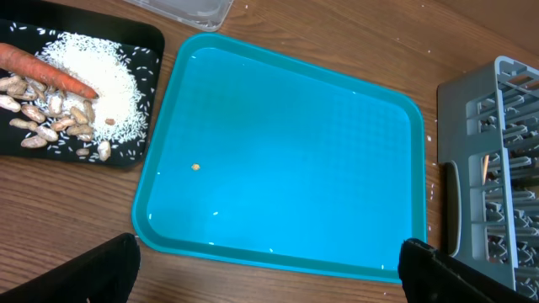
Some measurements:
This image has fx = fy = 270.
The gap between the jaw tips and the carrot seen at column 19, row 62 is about 36.1 cm.
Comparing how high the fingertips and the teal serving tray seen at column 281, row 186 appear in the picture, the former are lower.
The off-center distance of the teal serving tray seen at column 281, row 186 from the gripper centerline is 1.6 cm right.
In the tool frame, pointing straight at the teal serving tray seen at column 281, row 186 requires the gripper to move down.
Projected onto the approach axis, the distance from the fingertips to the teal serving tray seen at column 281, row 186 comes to 24.8 cm.
